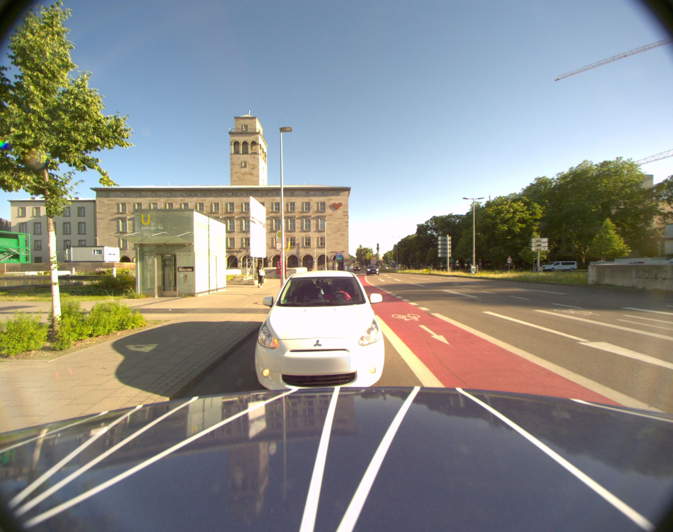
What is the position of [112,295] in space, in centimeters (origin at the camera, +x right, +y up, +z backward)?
(-1210, -143, -1266)

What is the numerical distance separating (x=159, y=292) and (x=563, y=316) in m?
16.1

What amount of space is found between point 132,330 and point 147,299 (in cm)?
712

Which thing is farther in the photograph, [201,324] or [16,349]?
[201,324]

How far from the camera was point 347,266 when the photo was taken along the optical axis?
5587 centimetres

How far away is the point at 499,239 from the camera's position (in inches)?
2293

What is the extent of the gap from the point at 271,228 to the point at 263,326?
182 feet

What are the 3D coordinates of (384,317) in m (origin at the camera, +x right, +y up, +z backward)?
(1.47, -1.56, -7.51)

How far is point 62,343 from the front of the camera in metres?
4.41

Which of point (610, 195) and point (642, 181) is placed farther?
point (642, 181)

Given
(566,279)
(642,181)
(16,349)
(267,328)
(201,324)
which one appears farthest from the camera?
(642,181)

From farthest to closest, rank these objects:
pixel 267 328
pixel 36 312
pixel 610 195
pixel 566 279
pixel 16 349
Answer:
pixel 610 195
pixel 566 279
pixel 36 312
pixel 16 349
pixel 267 328

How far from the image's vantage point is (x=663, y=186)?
166 feet

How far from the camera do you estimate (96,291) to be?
43.7 feet

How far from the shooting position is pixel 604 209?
5247 cm

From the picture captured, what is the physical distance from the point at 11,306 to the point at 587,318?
19794 millimetres

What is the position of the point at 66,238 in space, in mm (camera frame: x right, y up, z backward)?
(-66829, 7345, -58293)

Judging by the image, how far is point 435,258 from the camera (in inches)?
2866

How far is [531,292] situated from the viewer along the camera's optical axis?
11966 mm

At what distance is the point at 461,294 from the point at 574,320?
18.6 feet

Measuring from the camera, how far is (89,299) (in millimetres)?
11354

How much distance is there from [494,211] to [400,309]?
56898 millimetres

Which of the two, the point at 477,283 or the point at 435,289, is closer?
the point at 435,289
